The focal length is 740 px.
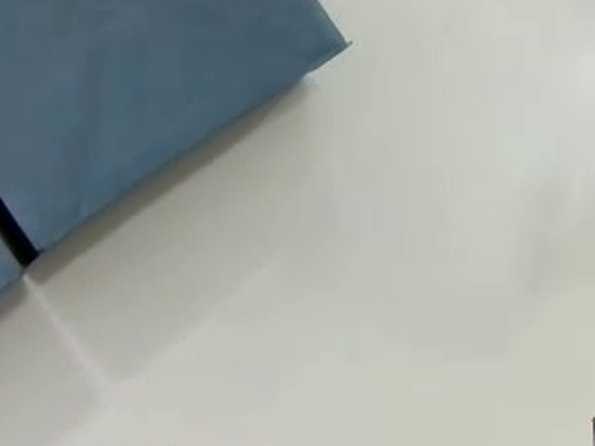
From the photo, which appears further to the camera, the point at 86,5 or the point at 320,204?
the point at 320,204

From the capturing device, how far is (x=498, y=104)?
0.518 meters

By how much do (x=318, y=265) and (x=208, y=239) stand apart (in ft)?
0.220

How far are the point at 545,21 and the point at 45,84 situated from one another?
399 millimetres

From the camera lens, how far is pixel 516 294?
466 mm

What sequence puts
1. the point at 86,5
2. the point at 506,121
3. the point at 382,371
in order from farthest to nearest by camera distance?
the point at 506,121 → the point at 382,371 → the point at 86,5

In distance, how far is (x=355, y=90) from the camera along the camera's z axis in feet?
1.609

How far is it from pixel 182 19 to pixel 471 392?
274 millimetres

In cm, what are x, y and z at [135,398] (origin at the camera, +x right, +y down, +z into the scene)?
(-8.8, 9.3, 38.5)

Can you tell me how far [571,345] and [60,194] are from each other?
0.331m

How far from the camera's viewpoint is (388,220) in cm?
46.1

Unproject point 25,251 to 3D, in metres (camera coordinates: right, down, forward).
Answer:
(-0.137, 0.014, 0.357)

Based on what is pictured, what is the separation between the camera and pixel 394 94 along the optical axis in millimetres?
497

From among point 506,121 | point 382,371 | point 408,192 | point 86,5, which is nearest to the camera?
point 86,5

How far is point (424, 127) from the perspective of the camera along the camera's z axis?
49.4 cm

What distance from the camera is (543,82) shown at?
538 mm

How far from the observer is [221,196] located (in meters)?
0.440

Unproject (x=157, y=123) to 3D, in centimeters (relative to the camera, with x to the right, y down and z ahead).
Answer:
(-7.2, -5.1, 37.2)

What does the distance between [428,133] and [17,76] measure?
0.271 metres

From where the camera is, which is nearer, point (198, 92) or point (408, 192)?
point (198, 92)

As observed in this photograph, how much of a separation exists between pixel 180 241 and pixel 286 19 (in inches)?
5.52

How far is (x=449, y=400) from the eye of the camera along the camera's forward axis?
1.402 feet

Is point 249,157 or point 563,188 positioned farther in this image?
point 563,188
